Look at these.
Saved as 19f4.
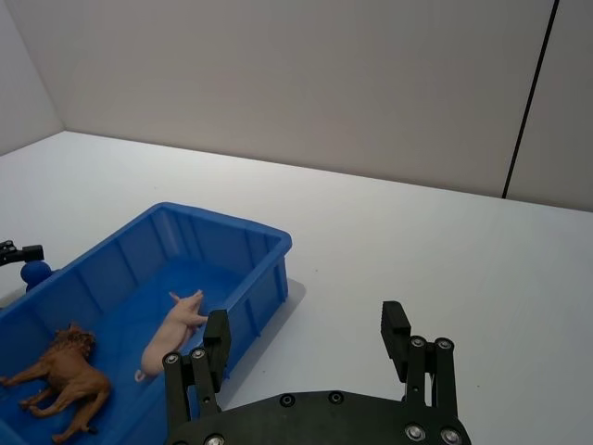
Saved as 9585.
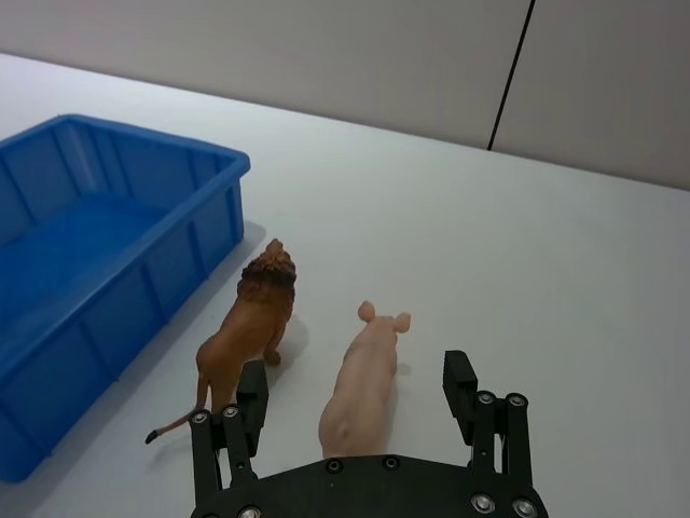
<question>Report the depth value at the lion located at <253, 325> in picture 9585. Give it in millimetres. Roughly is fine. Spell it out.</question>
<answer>Two hundred twenty-nine millimetres.</answer>
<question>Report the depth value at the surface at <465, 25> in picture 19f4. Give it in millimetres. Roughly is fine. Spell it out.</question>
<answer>Four hundred three millimetres.</answer>
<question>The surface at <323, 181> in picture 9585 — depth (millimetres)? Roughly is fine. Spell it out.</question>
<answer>Four hundred thirty-six millimetres.</answer>
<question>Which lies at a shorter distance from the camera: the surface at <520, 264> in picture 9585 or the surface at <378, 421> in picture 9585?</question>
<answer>The surface at <378, 421> in picture 9585.</answer>
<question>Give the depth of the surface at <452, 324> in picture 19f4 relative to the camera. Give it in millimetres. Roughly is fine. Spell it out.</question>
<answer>Three hundred thirty-three millimetres.</answer>
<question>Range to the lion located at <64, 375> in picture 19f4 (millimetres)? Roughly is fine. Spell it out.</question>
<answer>Two hundred eighty-seven millimetres.</answer>
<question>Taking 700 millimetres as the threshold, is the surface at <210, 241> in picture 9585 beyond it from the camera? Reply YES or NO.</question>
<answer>NO.</answer>
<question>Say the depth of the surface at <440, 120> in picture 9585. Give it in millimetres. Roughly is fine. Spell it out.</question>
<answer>Five hundred fourteen millimetres.</answer>
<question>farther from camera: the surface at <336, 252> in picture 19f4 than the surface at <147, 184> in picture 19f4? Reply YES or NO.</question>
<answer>NO.</answer>
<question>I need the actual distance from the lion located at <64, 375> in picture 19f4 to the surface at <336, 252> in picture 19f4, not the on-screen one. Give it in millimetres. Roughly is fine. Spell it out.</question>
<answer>Two hundred eighty-five millimetres.</answer>
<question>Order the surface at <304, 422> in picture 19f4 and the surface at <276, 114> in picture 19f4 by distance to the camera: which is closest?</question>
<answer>The surface at <304, 422> in picture 19f4.</answer>
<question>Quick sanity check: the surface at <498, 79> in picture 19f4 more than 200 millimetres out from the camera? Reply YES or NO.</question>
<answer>YES.</answer>
